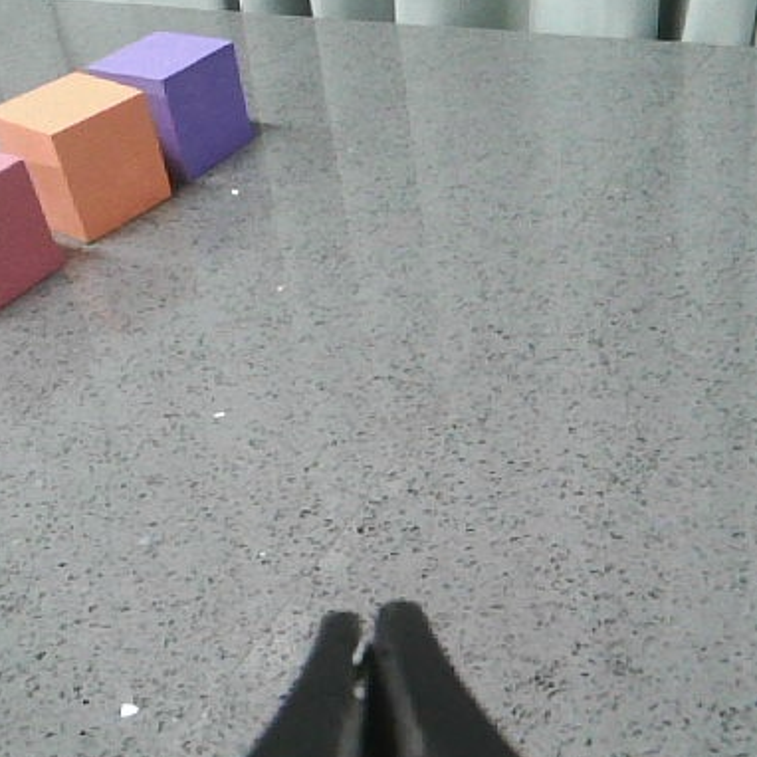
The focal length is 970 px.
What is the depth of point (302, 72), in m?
0.669
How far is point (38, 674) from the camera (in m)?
0.301
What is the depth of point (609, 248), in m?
0.451
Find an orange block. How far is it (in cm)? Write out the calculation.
Pixel: (86, 139)
Edge pixels: (52, 82), (122, 222)
Size in the image = √((122 - 52)² + (222 - 82)²) = 157 px
Actual size ≈ 8.0 cm
Depth = focal length × actual size / size in the image = 970 × 8.0 / 157 = 49.4 cm
